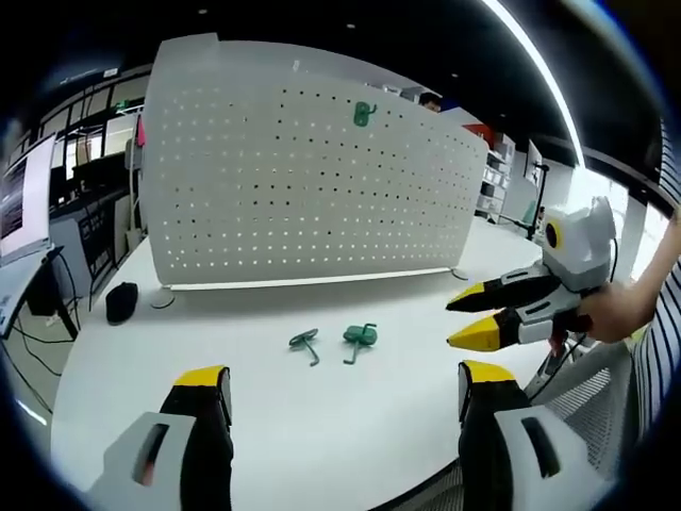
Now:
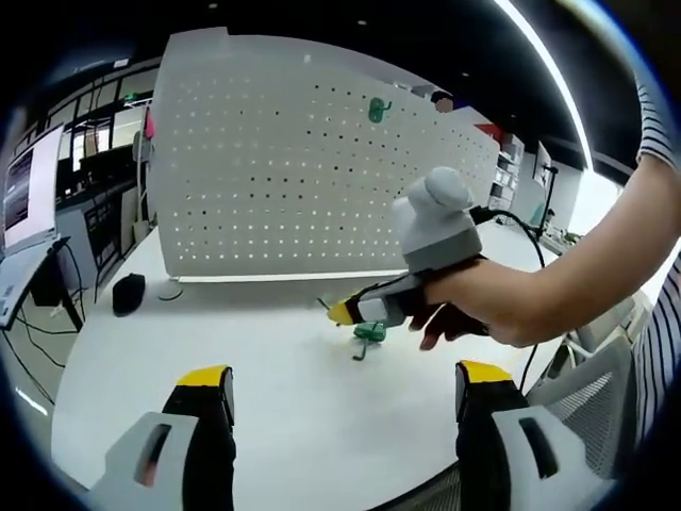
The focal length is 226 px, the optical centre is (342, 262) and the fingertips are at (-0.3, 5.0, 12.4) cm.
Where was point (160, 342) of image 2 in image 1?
[154, 349]
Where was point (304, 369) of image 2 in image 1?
[298, 374]
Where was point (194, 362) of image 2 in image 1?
[189, 365]
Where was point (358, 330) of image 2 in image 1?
[347, 334]
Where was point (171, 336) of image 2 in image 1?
[165, 344]
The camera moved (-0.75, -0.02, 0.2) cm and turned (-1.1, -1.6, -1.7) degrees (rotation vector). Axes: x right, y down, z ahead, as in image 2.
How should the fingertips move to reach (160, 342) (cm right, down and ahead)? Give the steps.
In image 1: (154, 349)
Lens distortion: too large to triangulate
Depth: about 21.4 cm
Right of the camera: about -24.5 cm
Down from the camera: about 10.7 cm
Offset = (right, down, depth) - fingertips = (-24.5, 10.7, 21.4) - (-0.3, 5.0, 12.4) = (-24.2, 5.7, 9.0) cm
Between the fingers? no
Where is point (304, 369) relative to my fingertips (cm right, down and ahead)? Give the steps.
In image 1: (298, 374)
Lens distortion: small
Corrected for the turn = (298, 374) rotated by (1.1, 1.6, 1.7) degrees = (302, 367)
Parallax in x = 302 - 304 = -2 px, too small to triangulate
Depth: about 24.4 cm
Right of the camera: about -4.5 cm
Down from the camera: about 12.8 cm
Offset = (right, down, depth) - fingertips = (-4.5, 12.8, 24.4) - (-0.3, 5.0, 12.4) = (-4.2, 7.8, 12.0) cm
Between the fingers? no
